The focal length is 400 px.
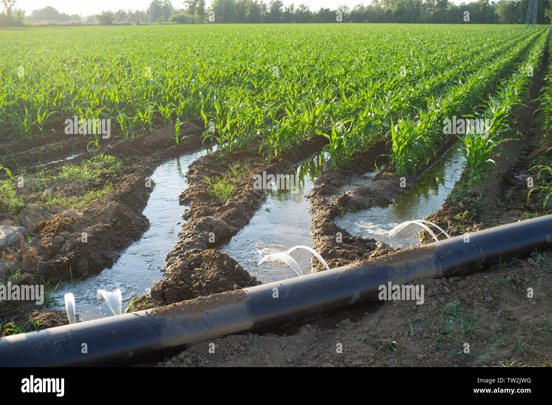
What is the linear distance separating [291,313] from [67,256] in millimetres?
2015

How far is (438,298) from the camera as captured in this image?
281 cm

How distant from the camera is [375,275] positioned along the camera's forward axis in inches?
110

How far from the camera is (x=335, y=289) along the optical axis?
2.67m

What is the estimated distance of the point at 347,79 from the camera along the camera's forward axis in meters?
8.94

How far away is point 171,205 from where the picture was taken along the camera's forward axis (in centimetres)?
470

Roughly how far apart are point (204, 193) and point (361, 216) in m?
1.82

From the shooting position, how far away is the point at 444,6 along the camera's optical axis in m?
69.5

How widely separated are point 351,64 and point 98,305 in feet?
36.0

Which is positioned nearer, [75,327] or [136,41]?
[75,327]

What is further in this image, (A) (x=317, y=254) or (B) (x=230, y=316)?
(A) (x=317, y=254)

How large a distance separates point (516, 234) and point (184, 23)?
6848 cm

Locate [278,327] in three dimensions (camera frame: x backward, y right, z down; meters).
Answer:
(-2.57, 0.02, 0.79)

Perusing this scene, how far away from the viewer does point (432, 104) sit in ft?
20.6

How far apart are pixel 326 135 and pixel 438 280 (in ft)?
9.79

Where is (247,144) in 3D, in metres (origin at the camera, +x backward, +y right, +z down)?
(-6.32, -0.45, -0.91)

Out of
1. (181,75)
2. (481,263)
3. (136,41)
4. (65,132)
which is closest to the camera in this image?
(481,263)

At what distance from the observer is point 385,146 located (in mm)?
6418

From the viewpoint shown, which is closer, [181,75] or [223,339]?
[223,339]

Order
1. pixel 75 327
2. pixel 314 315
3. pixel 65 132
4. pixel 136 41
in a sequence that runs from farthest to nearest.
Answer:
pixel 136 41
pixel 65 132
pixel 314 315
pixel 75 327

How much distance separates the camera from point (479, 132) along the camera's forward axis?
521cm

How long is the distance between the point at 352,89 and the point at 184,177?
375cm

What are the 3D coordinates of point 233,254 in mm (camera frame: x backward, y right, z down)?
(-3705, -391, 476)
